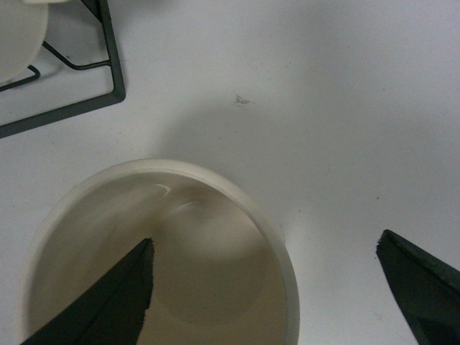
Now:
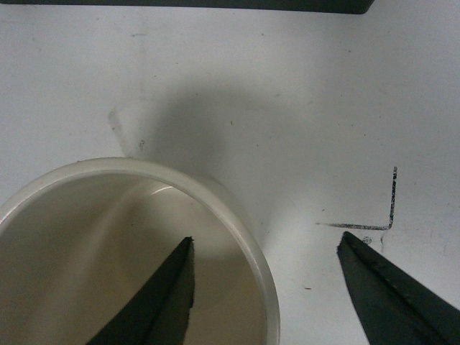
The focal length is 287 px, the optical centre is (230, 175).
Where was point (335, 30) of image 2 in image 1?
[105, 121]
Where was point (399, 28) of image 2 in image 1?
[151, 103]
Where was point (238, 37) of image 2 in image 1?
[36, 150]
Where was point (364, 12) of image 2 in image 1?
[122, 100]
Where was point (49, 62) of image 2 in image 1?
out of view
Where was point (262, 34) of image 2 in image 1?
[53, 142]
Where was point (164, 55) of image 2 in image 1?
out of view
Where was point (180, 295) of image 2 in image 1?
on the gripper
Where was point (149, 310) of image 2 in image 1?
on the gripper
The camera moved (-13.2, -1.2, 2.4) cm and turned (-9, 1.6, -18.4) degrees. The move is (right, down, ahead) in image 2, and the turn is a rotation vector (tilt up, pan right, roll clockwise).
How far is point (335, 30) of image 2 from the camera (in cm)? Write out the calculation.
Match in image 1: (105, 121)
Lens distortion: small
Corrected for the turn = (105, 121) rotated by (9, -1.6, 18.4) degrees = (121, 31)
Disparity in x = 121 − 335 = -214 px
Pixels from centre = 121 − 230 = -109 px
Depth = (focal length × move right − pixels from centre × move ahead) ÷ disparity = (287 × (-13.2) − (-109) × 2.4) ÷ (-214) = (-3788.4 − (-261.6)) ÷ (-214) = -3526.8 ÷ (-214) = 16.5 cm
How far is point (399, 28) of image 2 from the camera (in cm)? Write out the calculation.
Match in image 1: (151, 103)
Lens distortion: small
Corrected for the turn = (151, 103) rotated by (9, -1.6, 18.4) degrees = (174, 28)
Disparity in x = 174 − 399 = -225 px
Pixels from centre = 174 − 230 = -56 px
Depth = (focal length × move right − pixels from centre × move ahead) ÷ disparity = (287 × (-13.2) − (-56) × 2.4) ÷ (-225) = (-3788.4 − (-134.4)) ÷ (-225) = -3654 ÷ (-225) = 16.2 cm
